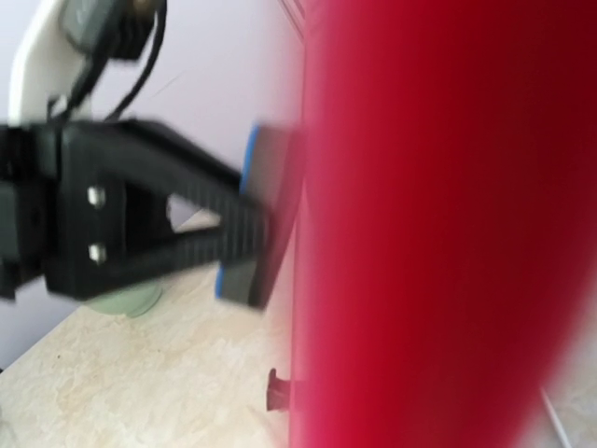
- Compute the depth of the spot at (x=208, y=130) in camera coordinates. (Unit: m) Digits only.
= 0.759
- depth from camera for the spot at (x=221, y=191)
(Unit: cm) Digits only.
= 16.1
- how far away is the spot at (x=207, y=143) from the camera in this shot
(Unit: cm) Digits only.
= 76.6
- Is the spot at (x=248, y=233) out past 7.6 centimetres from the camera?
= Yes.
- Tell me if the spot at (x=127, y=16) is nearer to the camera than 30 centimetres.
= Yes.
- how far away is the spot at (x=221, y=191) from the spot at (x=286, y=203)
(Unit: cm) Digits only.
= 2.4
